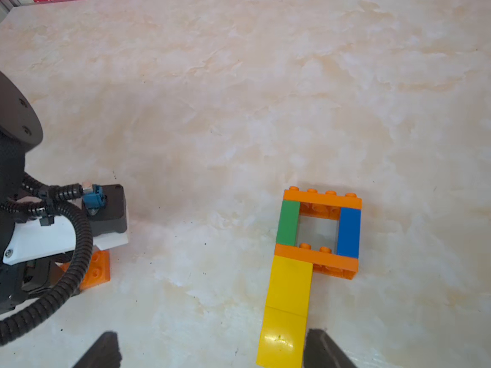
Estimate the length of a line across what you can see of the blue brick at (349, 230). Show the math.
Physical size ≈ 3.8 cm
Edge pixels: (347, 256), (351, 209)
Apparent size = √((351 - 347)² + (256 - 209)²) = 47 px
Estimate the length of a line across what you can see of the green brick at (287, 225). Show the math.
Physical size ≈ 3.8 cm
Edge pixels: (285, 244), (291, 200)
Apparent size = √((291 - 285)² + (244 - 200)²) = 44 px
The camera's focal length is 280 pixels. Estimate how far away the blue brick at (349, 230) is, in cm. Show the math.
Distance = focal length × physical size / apparent size = 280 × 3.8 / 47 = 22.6 cm
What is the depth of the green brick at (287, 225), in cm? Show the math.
Distance = focal length × physical size / apparent size = 280 × 3.8 / 44 = 24.2 cm
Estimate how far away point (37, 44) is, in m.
0.587
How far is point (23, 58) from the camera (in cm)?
57.8
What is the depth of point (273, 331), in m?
0.217
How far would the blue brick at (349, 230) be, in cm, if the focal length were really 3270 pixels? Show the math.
Distance = focal length × physical size / apparent size = 3270 × 3.8 / 47 = 264.4 cm
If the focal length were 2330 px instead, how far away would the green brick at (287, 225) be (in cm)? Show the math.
Distance = focal length × physical size / apparent size = 2330 × 3.8 / 44 = 201.2 cm
